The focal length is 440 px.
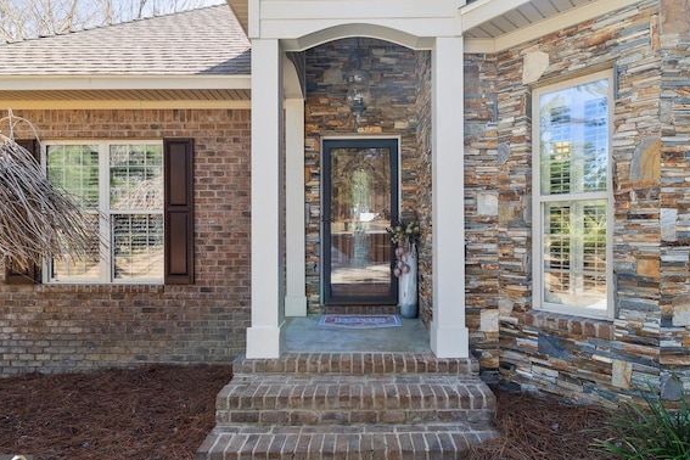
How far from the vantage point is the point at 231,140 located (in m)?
4.73

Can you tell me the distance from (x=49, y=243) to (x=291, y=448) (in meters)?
2.07

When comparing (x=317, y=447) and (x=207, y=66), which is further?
(x=207, y=66)

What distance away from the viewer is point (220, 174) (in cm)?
474

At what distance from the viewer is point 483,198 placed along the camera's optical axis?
3635 millimetres

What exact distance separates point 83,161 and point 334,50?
3.09 metres

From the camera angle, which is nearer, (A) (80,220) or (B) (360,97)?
(A) (80,220)

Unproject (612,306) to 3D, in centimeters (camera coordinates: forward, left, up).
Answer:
(308, -189, -53)

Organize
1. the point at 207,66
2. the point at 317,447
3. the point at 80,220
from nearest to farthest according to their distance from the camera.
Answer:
the point at 317,447 < the point at 80,220 < the point at 207,66

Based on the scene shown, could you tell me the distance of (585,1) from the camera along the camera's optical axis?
9.94 feet

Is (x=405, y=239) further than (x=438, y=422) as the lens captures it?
Yes

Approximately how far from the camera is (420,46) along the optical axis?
3541 mm

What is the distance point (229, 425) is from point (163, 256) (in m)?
2.49

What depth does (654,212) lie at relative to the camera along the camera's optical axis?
2.81 metres

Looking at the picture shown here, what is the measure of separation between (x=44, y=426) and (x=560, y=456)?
3.69 m

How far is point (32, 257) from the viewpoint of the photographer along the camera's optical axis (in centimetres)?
299

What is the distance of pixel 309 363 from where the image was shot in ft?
10.8

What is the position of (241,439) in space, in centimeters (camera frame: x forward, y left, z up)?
(274, 64, -131)

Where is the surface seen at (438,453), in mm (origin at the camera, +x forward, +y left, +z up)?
(2620, -557, -1326)

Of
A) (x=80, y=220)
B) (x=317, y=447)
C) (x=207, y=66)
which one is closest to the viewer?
(x=317, y=447)

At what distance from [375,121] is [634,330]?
326 cm

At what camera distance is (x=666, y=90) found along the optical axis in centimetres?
278

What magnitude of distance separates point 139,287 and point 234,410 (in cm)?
242
